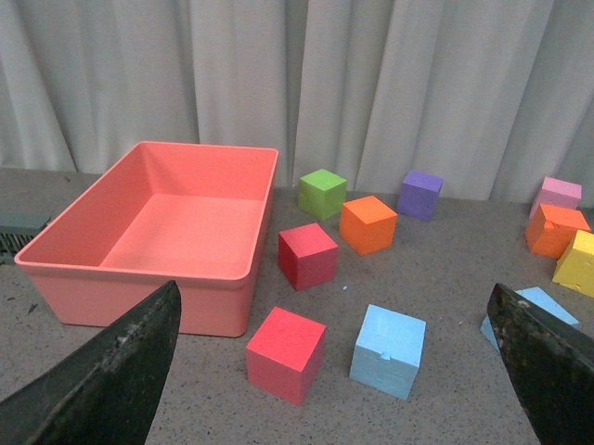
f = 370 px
Question: lateral delta fingertips to the block at 285,348
(in cm)
Answer: left by 2.0

Question: Give the along-axis distance from the fingertip plane to the block at 285,348. (in cm)
Answer: 16.6

Question: For the gripper to line up with the block at 285,348, what vertical move in the gripper frame is needed, in cm?
Answer: down by 20.5

